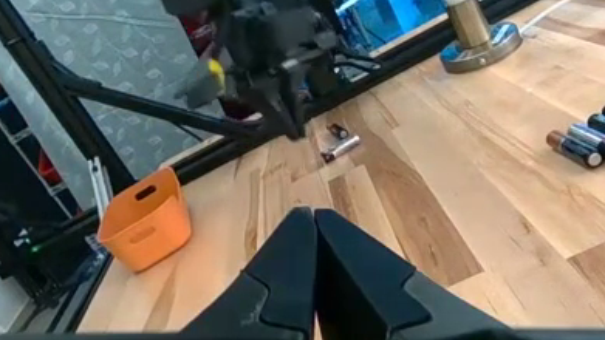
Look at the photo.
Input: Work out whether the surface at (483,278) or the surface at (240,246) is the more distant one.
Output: I think the surface at (240,246).
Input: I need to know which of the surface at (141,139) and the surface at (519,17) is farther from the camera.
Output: That's the surface at (141,139).
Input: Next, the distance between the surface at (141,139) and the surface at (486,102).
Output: Just about 2.118 metres.
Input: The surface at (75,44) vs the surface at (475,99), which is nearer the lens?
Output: Should be the surface at (475,99).
